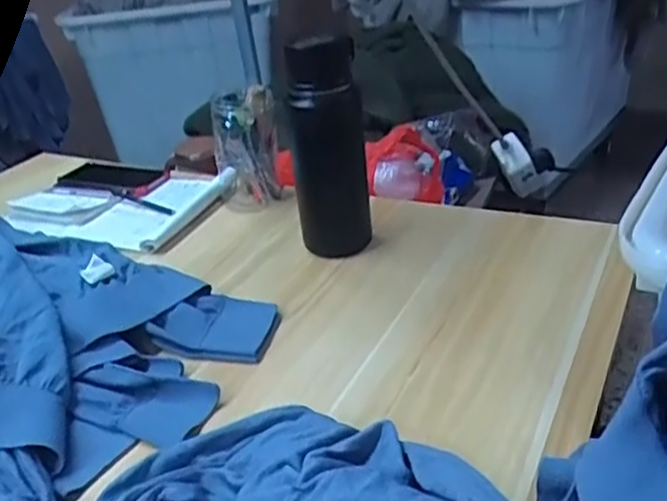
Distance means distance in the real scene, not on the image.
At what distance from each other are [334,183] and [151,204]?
323 millimetres

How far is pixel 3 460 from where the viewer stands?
52.0 cm

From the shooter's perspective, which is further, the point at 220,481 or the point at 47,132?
the point at 47,132

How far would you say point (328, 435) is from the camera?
0.482 meters

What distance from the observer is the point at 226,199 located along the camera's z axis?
961 mm

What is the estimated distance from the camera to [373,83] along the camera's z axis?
3.882ft

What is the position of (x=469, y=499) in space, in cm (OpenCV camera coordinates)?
(7.3, 13.4, 37.1)

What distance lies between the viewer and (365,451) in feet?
1.456

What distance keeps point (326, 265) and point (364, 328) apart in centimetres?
9.6

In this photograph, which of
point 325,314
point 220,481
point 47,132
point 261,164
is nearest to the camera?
point 220,481

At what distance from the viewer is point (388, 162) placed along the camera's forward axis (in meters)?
1.028

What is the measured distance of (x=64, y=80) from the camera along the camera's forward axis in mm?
2203

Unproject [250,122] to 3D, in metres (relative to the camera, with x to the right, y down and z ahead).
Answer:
(-0.106, -0.164, 0.883)

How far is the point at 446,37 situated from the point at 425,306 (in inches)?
43.65

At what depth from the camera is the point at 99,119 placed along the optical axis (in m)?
2.297

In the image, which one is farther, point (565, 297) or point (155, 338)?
point (565, 297)

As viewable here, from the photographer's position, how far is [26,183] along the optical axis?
1039 millimetres

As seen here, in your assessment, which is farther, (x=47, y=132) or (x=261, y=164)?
(x=47, y=132)

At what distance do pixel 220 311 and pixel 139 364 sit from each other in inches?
4.13

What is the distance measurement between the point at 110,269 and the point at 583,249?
53.6 cm

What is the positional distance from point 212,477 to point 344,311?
0.957 ft

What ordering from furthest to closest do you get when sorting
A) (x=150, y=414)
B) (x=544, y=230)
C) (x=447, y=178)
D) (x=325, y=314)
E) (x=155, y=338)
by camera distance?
(x=447, y=178), (x=544, y=230), (x=325, y=314), (x=155, y=338), (x=150, y=414)

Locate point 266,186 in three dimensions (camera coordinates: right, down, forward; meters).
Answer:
(-0.090, -0.086, 0.932)
